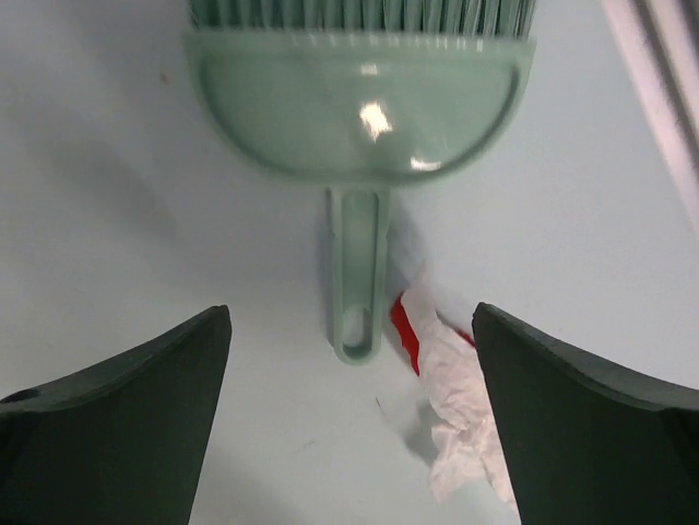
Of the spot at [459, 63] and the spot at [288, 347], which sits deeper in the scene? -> spot at [288, 347]
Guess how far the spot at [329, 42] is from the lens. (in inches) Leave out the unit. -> 5.8
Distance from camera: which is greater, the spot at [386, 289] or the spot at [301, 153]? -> spot at [386, 289]
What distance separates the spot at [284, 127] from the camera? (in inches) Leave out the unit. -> 6.2
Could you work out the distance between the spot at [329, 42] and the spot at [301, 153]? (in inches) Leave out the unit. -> 1.6
